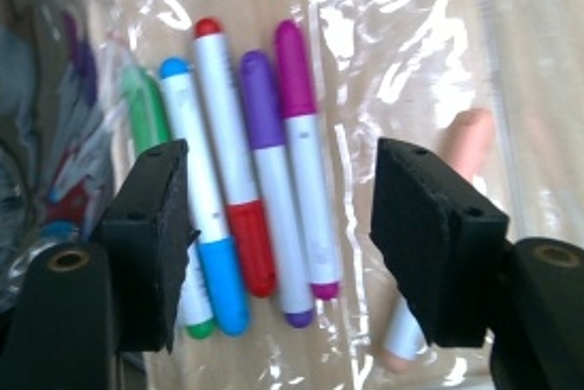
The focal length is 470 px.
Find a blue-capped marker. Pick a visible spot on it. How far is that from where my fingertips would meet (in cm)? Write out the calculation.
Where the fingertips would meet: pixel (278, 169), depth ≈ 11.2 cm
Blue-capped marker: pixel (216, 246), depth ≈ 21.7 cm
Forward = object depth - fingertip depth = 21.7 - 11.2 = 10.5 cm
Right of the fingertips ≈ -2.1 cm
Down from the fingertips ≈ 4.2 cm
Total distance = √(forward² + right² + down²) = √(10.5² + (-2.1)² + 4.2²) = 11.5 cm
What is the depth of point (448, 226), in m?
0.07
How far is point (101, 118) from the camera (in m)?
0.23
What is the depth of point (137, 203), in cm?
7.7
